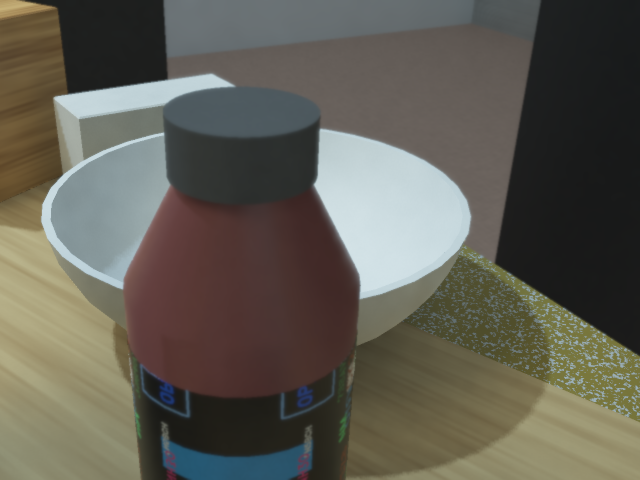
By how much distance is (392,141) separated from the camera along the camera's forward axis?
2.29m

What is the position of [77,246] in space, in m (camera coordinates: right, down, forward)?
(-0.091, 0.002, 0.280)

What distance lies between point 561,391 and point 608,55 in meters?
0.42

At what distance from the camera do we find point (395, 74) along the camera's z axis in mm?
2942

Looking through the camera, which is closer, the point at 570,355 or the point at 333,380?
the point at 333,380

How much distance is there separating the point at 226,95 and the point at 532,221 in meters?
0.60

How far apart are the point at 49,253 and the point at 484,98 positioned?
8.324 ft

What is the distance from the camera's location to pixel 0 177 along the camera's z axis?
37.2cm

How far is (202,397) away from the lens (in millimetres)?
145

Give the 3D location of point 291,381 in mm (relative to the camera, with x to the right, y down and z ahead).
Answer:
(-6, 28, 146)

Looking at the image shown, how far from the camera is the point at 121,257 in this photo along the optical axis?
0.30 m

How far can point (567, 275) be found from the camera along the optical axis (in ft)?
2.26

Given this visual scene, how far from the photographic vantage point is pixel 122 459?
227mm

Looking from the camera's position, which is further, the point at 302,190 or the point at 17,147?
the point at 17,147

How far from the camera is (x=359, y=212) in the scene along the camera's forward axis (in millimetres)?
337

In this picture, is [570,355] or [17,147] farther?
[17,147]

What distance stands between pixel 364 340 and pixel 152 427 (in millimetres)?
102
